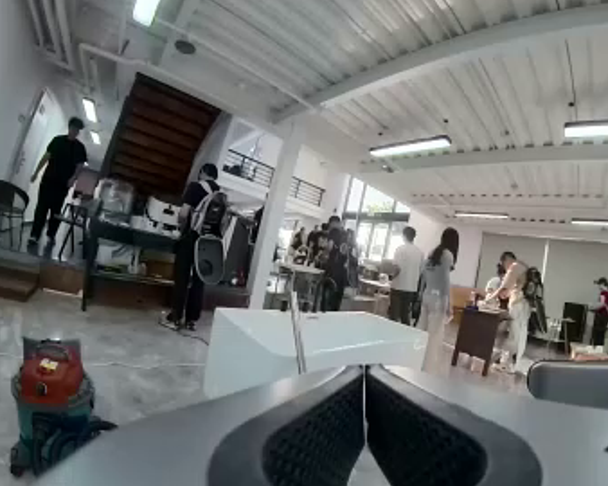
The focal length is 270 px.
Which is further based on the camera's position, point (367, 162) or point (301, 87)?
point (367, 162)

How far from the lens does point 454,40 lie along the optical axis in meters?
1.581

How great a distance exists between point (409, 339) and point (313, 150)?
3.316 meters

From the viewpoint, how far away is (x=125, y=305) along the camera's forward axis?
9.403ft

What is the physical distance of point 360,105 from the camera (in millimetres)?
3015

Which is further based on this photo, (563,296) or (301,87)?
(563,296)

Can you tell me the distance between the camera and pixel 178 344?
7.477 feet

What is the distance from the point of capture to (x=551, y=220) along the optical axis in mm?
3812

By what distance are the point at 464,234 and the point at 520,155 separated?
2.402 meters

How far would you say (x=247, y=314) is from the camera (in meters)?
1.691

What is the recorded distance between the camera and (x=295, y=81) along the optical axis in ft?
9.566

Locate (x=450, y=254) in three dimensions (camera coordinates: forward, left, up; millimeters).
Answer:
(2159, -1277, -112)

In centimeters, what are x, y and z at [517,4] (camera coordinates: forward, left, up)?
(107.6, -132.3, 161.0)

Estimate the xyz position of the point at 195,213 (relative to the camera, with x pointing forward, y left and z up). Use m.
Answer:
(2.552, 1.028, 0.272)

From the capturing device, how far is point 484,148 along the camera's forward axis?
2988 mm

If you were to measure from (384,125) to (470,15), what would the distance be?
195.0cm

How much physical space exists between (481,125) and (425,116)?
0.676m

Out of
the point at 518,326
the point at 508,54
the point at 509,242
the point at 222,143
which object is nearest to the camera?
the point at 508,54

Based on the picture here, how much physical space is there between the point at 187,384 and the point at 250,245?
107.87 inches

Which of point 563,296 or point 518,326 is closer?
point 518,326

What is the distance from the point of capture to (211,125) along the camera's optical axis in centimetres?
403.2

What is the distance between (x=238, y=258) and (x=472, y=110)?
3.643m

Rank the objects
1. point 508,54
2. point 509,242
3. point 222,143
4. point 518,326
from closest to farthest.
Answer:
point 508,54 < point 518,326 < point 222,143 < point 509,242
